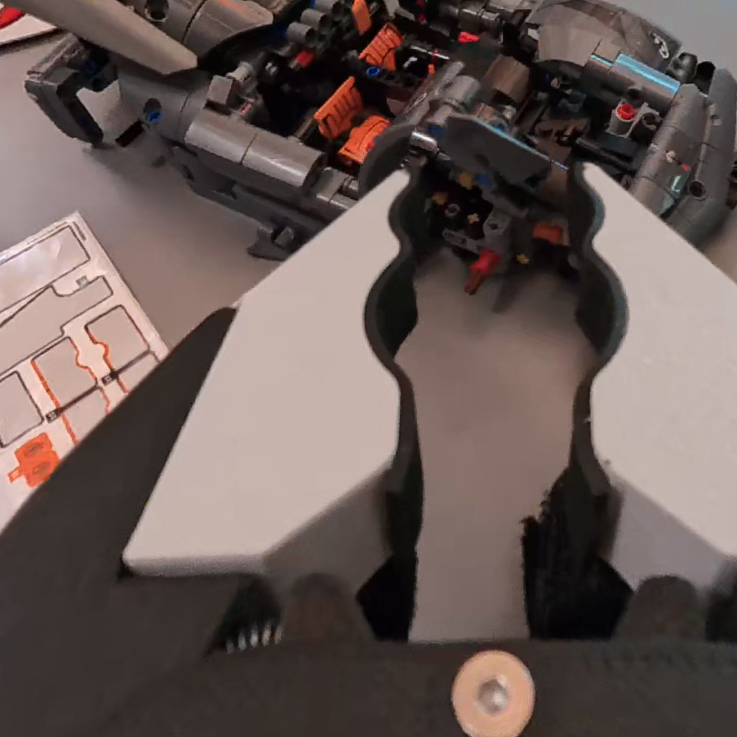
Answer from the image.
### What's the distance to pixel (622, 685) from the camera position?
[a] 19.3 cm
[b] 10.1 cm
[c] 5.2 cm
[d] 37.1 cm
[c]

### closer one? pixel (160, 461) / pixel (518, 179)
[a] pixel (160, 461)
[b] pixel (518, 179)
[a]

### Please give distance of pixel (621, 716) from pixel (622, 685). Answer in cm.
0.2 cm.

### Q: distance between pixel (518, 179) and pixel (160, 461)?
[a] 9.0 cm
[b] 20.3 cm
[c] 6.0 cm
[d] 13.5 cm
[d]

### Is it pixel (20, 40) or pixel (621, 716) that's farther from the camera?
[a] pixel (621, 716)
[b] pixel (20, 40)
[b]

